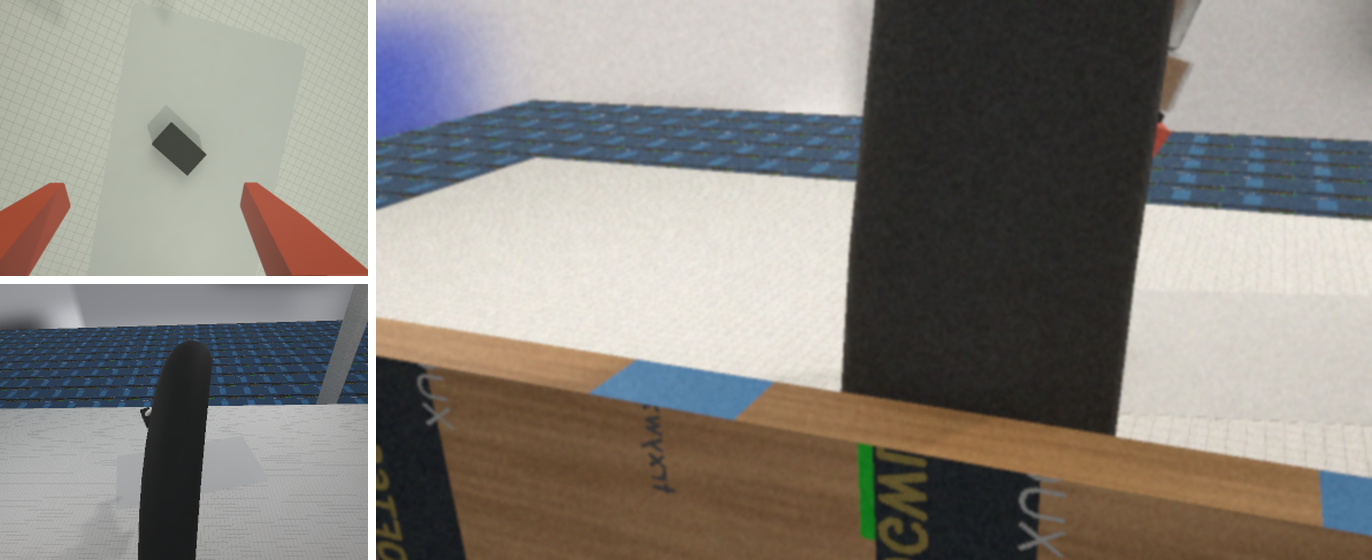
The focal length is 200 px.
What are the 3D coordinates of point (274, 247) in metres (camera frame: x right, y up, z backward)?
(0.035, -0.043, -0.079)

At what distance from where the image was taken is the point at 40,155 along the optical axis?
0.259 meters

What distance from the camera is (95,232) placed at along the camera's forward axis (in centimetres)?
27.6

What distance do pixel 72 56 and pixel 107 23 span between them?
2.33 inches

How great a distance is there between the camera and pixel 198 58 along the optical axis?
10.70 inches

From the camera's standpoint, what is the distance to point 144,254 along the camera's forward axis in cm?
28.7

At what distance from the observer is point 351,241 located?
0.328 meters

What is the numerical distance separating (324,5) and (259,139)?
8.20 inches

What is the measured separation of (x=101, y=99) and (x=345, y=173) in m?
0.374

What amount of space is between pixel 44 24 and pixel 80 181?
0.652 feet

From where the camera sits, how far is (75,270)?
10.92 inches

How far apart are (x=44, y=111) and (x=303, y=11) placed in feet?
1.218

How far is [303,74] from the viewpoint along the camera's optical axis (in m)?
0.292

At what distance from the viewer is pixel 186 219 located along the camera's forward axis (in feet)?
0.951

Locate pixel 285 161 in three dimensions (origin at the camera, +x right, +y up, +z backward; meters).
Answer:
(0.150, -0.036, -0.301)

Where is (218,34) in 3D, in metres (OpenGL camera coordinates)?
(0.046, 0.139, -0.272)

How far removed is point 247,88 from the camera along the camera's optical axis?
28.4 centimetres

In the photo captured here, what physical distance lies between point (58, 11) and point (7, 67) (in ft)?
0.300
